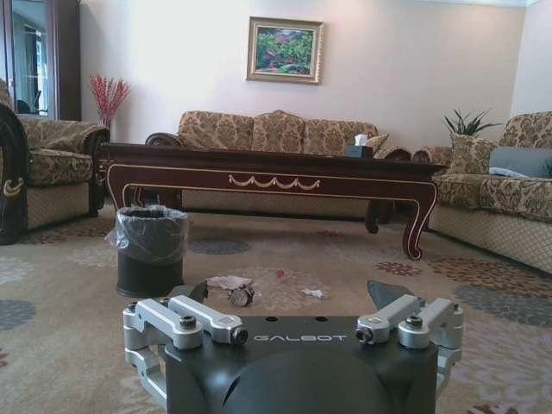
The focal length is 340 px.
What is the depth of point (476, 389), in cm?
71.0
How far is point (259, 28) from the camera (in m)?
3.562
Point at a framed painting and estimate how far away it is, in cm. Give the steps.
Pixel: (285, 47)
Opposite edges: (248, 48), (322, 53)
Size in the image = sqrt((322 - 248)^2 + (53 - 48)^2) = 74 px
Actual size ≈ 79.2 cm
Distance = focal length * actual size / size in the image = 340 * 79.2 / 74 = 363.9 cm
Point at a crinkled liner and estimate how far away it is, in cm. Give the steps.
Pixel: (150, 233)
Opposite edges: (115, 223), (186, 243)
Size in the image = sqrt((186 - 115)^2 + (243 - 223)^2) = 74 px
Actual size ≈ 23.3 cm
Distance = focal length * actual size / size in the image = 340 * 23.3 / 74 = 107.1 cm
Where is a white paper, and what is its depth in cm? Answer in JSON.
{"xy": [225, 282], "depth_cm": 122.9}
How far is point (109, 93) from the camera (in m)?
3.538
